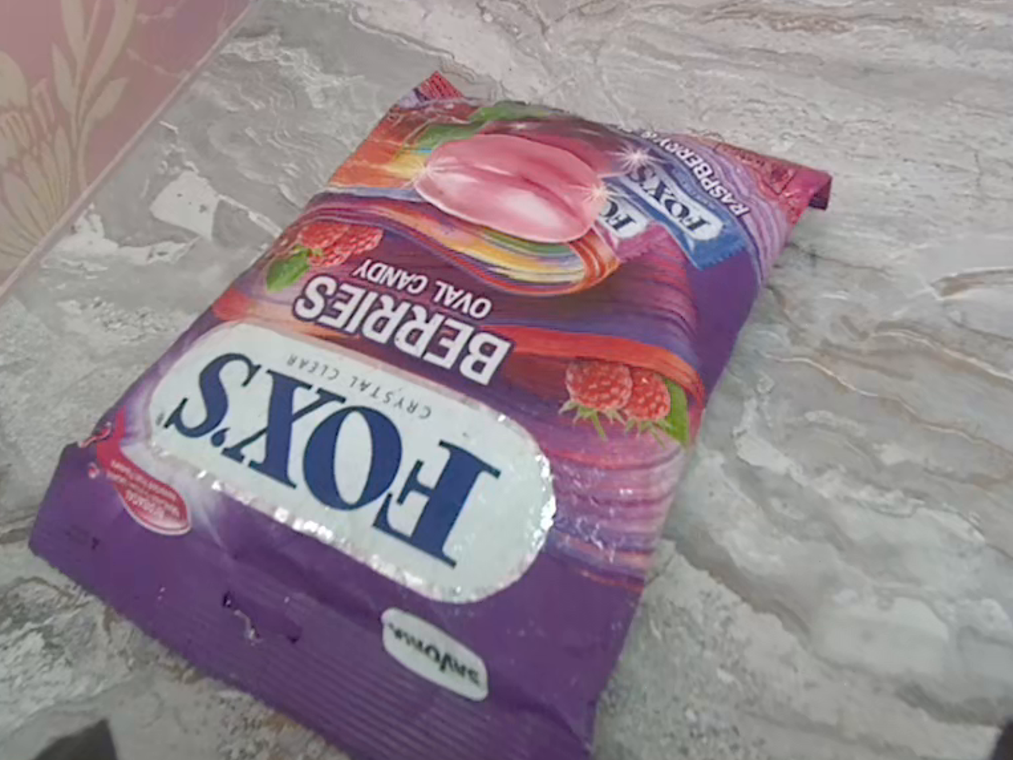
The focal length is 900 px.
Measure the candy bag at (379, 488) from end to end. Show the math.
Real span ≈ 14.5 cm
Edges: (290, 715), (530, 107)
Span in the image = √((530 − 290)² + (715 − 107)²) = 654 px
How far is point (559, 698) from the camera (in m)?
0.15
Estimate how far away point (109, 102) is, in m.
0.40
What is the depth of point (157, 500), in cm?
19.0
